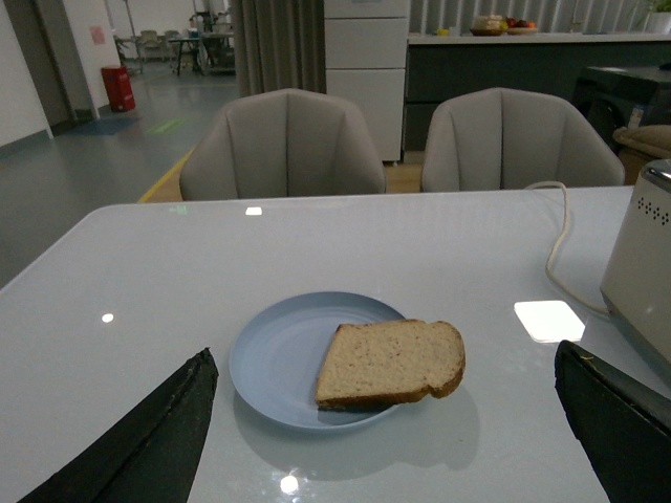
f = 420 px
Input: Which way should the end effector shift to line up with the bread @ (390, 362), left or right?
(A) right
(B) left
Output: (A) right
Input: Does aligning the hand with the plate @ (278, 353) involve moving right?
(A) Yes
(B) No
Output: (B) No
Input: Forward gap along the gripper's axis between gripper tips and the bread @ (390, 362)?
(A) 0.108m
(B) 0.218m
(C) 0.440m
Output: (B) 0.218m
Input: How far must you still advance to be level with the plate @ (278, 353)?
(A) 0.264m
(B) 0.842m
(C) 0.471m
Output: (A) 0.264m
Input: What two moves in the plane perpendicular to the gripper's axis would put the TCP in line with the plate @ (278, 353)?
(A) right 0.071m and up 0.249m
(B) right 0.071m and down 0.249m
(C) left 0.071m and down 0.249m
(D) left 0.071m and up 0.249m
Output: (C) left 0.071m and down 0.249m
